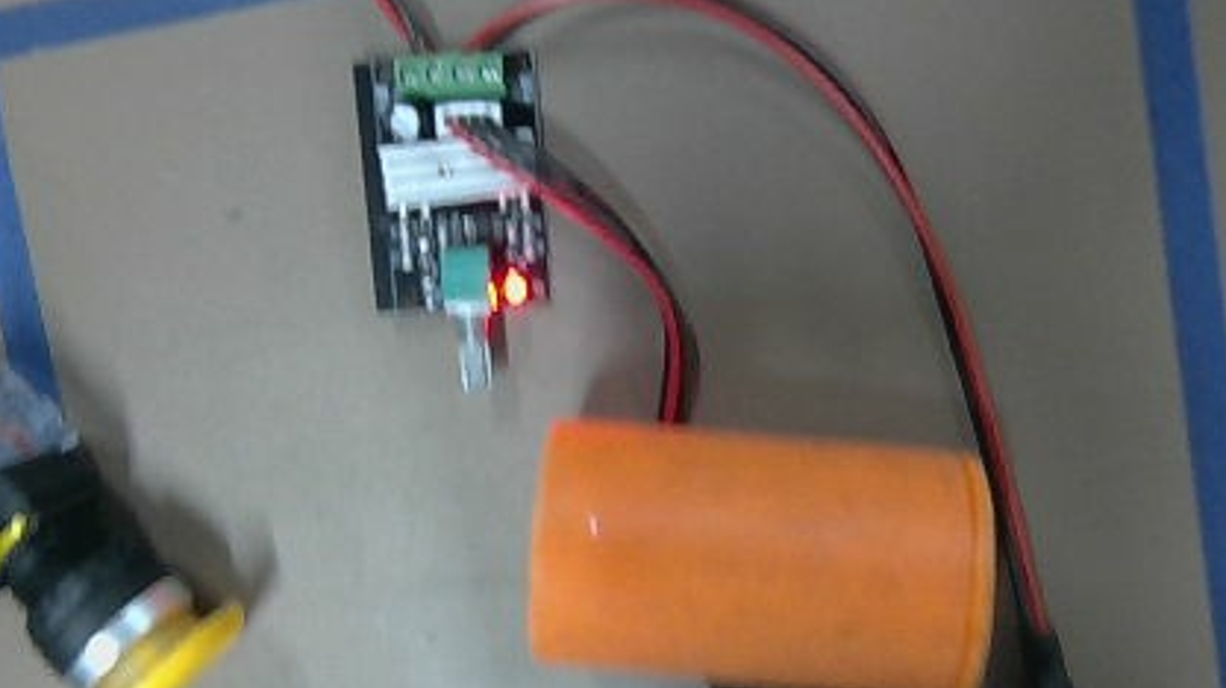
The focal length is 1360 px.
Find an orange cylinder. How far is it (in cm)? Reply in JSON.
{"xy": [721, 557], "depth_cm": 24.0}
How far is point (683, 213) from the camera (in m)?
0.275
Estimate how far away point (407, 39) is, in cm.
27.2
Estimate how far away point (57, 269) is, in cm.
29.1
